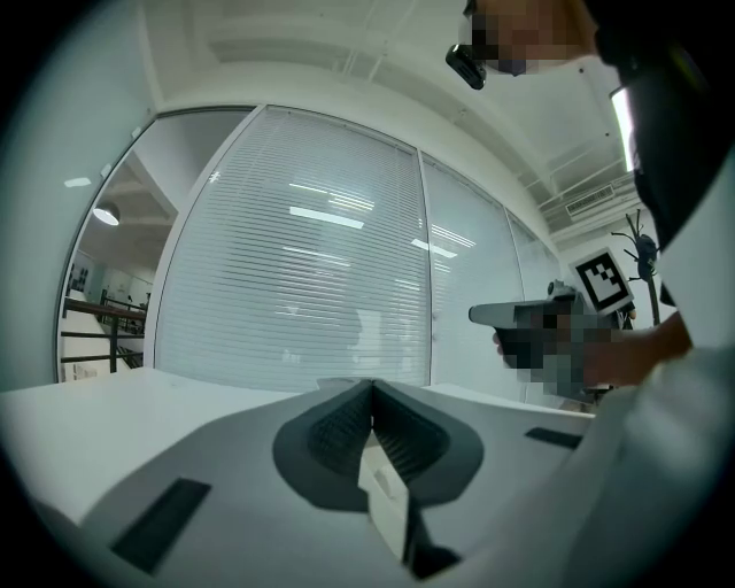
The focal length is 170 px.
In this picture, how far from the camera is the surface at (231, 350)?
Along the camera's viewing axis, the surface at (231, 350) is 46.4 cm out.
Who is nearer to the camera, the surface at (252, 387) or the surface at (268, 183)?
Between the surface at (252, 387) and the surface at (268, 183), the lens is nearest to the surface at (252, 387).
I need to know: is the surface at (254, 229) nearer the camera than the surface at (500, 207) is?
Yes.
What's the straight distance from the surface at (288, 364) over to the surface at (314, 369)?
The vector from the surface at (288, 364) to the surface at (314, 369) has a length of 8.7 cm.
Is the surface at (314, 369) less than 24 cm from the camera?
No.
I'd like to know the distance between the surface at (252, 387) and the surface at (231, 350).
The surface at (231, 350) lies at a distance from the surface at (252, 387) of about 13.8 cm.
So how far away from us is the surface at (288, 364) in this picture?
Relative to the camera, the surface at (288, 364) sits at a depth of 52.7 cm.
